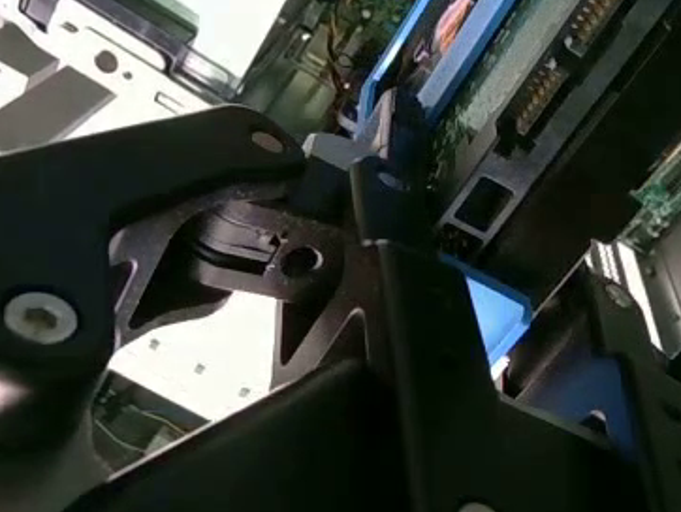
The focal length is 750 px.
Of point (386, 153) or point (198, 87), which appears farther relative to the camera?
point (198, 87)

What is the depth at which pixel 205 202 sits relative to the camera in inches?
3.89

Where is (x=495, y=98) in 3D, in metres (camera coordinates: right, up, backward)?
(0.025, 0.025, -0.118)

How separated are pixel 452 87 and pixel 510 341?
0.05 meters

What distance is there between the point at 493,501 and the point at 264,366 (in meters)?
0.53

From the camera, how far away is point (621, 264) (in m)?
0.42

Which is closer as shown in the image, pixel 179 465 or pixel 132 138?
pixel 179 465

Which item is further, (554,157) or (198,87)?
(198,87)

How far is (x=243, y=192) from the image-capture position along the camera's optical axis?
0.10 m

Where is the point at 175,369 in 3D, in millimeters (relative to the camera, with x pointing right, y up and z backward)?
(-130, -90, -612)

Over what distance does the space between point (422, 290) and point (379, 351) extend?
1.1 centimetres

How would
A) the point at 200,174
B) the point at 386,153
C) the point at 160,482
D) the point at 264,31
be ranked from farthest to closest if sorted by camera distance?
the point at 264,31
the point at 386,153
the point at 200,174
the point at 160,482

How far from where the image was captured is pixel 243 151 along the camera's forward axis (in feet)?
0.35

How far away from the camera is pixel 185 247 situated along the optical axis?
107 mm

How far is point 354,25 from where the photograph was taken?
0.41m

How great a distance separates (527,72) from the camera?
109 mm

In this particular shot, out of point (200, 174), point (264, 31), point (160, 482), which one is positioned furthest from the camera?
point (264, 31)

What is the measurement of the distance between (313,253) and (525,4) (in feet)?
0.18

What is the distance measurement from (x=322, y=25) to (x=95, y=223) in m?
0.35

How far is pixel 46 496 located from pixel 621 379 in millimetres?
71

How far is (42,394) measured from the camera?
68 millimetres

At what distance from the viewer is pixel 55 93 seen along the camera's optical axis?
0.41 metres

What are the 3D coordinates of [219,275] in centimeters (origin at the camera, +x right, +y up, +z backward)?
(-1.7, -0.3, -10.9)
